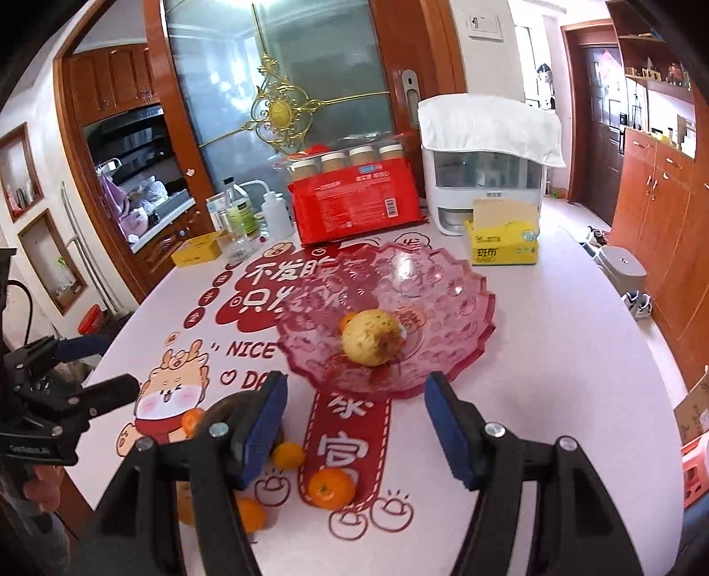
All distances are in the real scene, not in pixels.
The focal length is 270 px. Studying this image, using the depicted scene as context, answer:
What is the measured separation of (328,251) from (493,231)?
0.35 m

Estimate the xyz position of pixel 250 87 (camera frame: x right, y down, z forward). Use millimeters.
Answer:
(-294, -608, 534)

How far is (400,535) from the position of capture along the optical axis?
185 mm

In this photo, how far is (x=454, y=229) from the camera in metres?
0.54

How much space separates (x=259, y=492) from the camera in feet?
0.78

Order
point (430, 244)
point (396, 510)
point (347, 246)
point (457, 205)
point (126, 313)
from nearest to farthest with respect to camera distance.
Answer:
point (396, 510), point (457, 205), point (430, 244), point (347, 246), point (126, 313)

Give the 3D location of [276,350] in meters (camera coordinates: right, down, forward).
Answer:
(-0.122, 0.069, 0.399)

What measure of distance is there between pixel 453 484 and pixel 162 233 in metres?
1.84

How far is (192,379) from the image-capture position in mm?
379

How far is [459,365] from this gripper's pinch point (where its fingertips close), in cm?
15.5

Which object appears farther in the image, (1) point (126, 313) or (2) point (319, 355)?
(1) point (126, 313)

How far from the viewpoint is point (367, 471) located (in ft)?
0.80

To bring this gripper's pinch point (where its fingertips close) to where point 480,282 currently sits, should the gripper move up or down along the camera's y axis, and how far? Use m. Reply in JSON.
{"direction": "up", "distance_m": 0.067}

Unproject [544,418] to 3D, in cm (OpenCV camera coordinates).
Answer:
(21.7, 13.1, 23.5)

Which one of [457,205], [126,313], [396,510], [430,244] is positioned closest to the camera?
[396,510]

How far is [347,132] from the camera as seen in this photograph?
0.61m

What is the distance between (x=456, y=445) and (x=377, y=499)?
205mm

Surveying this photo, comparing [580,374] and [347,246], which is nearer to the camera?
[580,374]

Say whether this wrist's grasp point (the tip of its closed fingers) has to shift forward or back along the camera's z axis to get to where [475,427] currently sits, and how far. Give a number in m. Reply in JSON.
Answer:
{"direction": "back", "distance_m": 0.051}

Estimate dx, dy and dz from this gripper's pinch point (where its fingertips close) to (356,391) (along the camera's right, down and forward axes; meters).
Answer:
(0.000, 0.045, 0.117)

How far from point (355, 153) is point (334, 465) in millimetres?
586

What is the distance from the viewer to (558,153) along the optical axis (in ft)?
1.16

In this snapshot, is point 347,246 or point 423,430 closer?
point 423,430

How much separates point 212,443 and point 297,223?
57.8cm

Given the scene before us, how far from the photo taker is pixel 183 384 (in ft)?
1.23

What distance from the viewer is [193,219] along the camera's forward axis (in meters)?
1.61

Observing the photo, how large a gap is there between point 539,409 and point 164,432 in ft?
1.69
